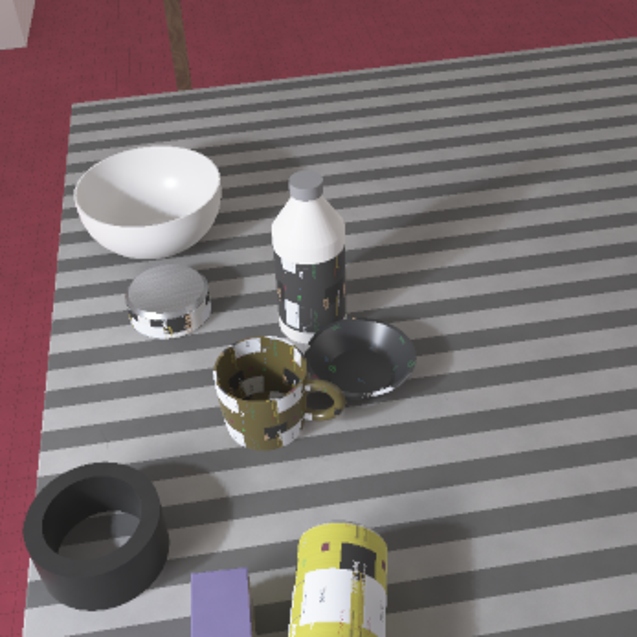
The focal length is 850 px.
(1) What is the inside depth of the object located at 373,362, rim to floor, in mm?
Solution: 22
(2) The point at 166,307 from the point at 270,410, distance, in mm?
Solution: 194
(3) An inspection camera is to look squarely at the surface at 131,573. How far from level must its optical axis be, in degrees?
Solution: 0
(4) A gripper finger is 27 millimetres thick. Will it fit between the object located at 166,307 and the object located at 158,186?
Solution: no
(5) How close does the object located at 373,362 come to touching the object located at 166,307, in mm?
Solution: 121
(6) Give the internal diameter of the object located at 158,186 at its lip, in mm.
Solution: 155
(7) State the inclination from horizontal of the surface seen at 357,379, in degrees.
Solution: 0
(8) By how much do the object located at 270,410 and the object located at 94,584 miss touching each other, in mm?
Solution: 91
